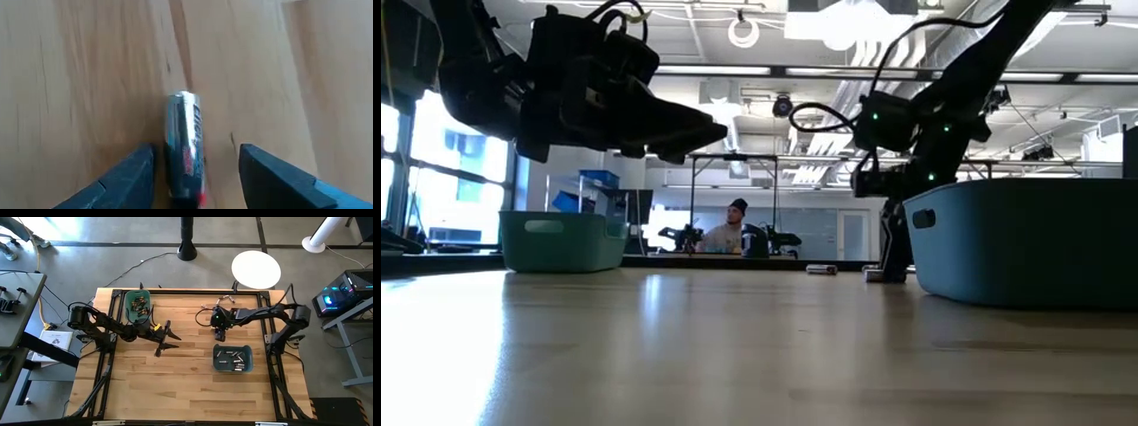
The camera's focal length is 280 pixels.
| the silvery battery @ (185, 159) distance from lens | 10.3 centimetres |
| distance between the spot at pixel (303, 25) and the silvery battery @ (185, 159) | 7.7 centimetres |
| distance camera to the spot at pixel (64, 54) | 10.8 centimetres |
| the spot at pixel (49, 60) observed depth | 10.7 centimetres |
| the spot at pixel (158, 42) depth estimate | 11.4 centimetres |
| the spot at pixel (14, 99) z distance from camera | 10.5 centimetres |
| distance camera to the spot at pixel (303, 25) | 12.3 centimetres |
